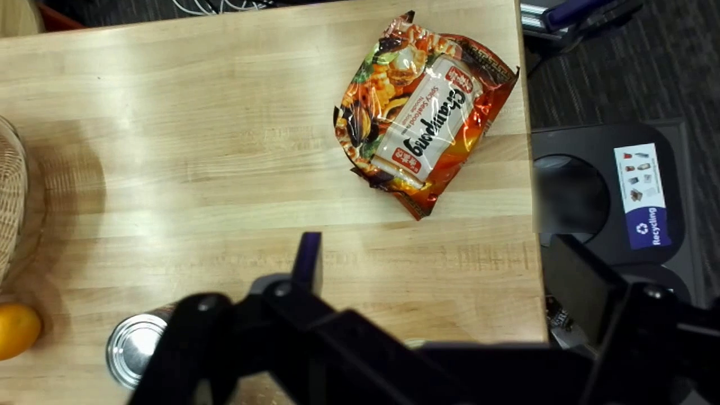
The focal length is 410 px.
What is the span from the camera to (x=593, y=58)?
1.381 m

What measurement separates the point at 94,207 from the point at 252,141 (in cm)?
18.8

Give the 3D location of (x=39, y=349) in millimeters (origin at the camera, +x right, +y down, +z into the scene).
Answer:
(-345, 158, 444)

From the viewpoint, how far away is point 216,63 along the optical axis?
441mm

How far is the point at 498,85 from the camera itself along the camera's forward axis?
0.386 metres

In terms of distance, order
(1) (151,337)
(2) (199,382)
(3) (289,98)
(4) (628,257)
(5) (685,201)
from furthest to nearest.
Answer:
(5) (685,201)
(4) (628,257)
(3) (289,98)
(1) (151,337)
(2) (199,382)

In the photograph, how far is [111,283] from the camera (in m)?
0.440

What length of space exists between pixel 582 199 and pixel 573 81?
55.0 centimetres

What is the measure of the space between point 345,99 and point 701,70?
1521mm

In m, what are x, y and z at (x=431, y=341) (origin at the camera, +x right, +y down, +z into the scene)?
(0.069, 0.135, 0.402)

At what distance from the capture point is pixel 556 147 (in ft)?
2.818

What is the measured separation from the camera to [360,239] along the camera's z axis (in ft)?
1.365

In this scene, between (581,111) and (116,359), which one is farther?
(581,111)

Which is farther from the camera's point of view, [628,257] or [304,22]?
[628,257]

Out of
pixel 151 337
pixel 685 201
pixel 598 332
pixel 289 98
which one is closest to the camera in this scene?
pixel 598 332

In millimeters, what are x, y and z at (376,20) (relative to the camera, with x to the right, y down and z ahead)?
(16, -189, 426)

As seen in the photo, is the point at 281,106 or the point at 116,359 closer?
the point at 116,359

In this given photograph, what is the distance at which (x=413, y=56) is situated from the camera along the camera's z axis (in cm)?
38.2

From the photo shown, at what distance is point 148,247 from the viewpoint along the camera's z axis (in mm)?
438

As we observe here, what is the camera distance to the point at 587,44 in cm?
138.7

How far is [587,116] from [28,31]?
1.513 meters

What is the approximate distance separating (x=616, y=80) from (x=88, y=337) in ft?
5.149

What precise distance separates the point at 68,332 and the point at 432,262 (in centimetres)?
39.3
